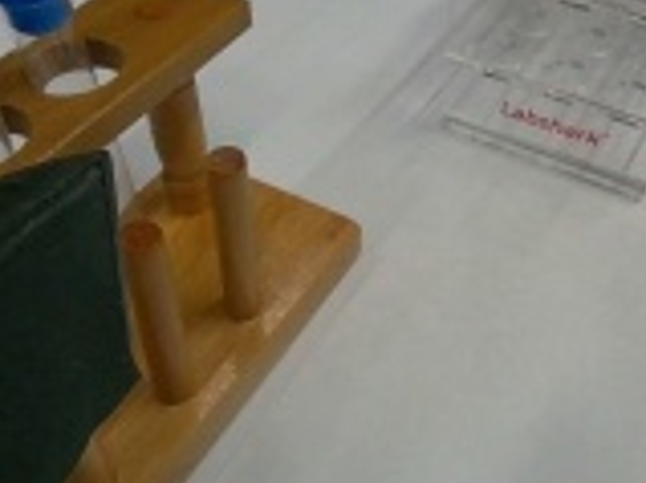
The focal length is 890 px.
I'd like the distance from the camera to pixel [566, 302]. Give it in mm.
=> The camera is 269 millimetres from pixel [566, 302].
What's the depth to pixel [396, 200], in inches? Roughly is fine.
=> About 12 inches.
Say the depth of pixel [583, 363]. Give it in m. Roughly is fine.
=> Roughly 0.25 metres from the viewpoint.
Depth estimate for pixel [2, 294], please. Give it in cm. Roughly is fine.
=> Pixel [2, 294] sits about 7 centimetres away.
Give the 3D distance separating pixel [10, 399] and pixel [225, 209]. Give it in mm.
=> About 145 millimetres apart.
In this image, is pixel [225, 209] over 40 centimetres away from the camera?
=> no
